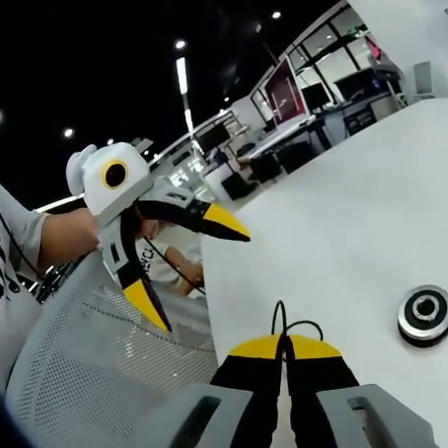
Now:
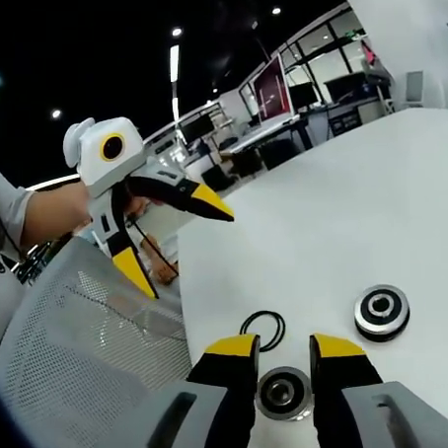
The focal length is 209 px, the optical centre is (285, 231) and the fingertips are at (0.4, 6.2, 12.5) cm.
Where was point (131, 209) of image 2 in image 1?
[144, 232]
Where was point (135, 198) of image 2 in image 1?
[146, 221]
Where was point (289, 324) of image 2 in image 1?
[326, 332]
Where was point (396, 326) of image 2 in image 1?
[441, 330]
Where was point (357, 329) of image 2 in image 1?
[401, 335]
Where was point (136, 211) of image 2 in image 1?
[149, 234]
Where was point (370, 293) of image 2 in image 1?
[413, 295]
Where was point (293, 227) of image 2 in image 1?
[321, 232]
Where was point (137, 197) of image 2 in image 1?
[148, 220]
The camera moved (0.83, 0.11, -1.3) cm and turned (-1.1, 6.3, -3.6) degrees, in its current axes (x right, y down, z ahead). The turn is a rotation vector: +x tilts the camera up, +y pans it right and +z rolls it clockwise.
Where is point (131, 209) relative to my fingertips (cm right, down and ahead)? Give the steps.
Same point in image 1: (144, 232)
Lens distortion: too large to triangulate
Estimated depth: about 21.0 cm
Right of the camera: about -19.2 cm
Down from the camera: about -2.7 cm
From the fingertips = (right, down, depth) - fingertips = (-19.2, -2.7, 21.0) - (0.4, 6.2, 12.5) = (-19.6, -8.9, 8.5) cm
Between the fingers? no
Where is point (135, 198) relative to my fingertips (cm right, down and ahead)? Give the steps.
Same point in image 1: (146, 221)
Lens distortion: too large to triangulate
Estimated depth: about 20.6 cm
Right of the camera: about -18.2 cm
Down from the camera: about -4.0 cm
From the fingertips = (right, down, depth) - fingertips = (-18.2, -4.0, 20.6) - (0.4, 6.2, 12.5) = (-18.6, -10.2, 8.1) cm
Between the fingers? no
